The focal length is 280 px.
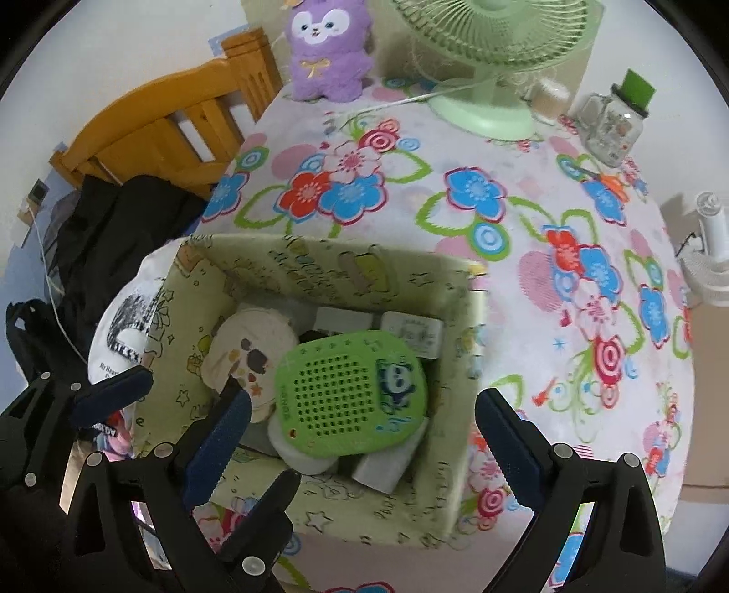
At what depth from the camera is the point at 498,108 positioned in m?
0.296

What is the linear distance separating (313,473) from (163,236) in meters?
0.712

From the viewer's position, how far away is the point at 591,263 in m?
0.235

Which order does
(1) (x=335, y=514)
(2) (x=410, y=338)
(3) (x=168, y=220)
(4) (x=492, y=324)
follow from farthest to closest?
(3) (x=168, y=220)
(4) (x=492, y=324)
(2) (x=410, y=338)
(1) (x=335, y=514)

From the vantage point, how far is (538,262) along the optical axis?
0.240 m

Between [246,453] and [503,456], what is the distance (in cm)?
17.6

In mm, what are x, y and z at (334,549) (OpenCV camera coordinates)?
(-23, 204, 177)

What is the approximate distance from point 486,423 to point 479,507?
0.505 feet

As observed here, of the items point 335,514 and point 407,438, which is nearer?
point 335,514

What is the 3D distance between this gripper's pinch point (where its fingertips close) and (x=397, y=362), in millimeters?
39

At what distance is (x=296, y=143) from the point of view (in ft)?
1.055

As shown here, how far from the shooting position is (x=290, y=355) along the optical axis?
0.174 metres

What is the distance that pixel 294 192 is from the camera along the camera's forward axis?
11.51 inches

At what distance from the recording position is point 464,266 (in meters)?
0.144

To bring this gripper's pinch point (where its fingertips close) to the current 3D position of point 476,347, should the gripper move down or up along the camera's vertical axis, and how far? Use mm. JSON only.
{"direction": "up", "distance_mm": 19}

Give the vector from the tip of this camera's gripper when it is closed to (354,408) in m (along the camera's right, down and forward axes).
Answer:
(-0.006, 0.019, 0.027)

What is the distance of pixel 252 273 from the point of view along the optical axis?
0.641 feet

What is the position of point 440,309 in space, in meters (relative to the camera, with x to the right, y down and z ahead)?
(0.053, -0.002, 0.183)

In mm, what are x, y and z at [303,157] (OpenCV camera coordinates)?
(-73, -195, 310)

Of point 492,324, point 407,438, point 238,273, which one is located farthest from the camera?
point 492,324

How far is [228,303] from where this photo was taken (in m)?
0.215

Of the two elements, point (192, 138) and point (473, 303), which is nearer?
point (473, 303)

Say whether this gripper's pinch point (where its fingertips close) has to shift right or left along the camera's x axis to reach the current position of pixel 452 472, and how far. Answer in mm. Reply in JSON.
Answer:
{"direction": "right", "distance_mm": 41}

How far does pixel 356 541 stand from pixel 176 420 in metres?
0.149

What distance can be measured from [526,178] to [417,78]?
0.287 m

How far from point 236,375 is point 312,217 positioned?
0.177 m

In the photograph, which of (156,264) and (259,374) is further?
(156,264)
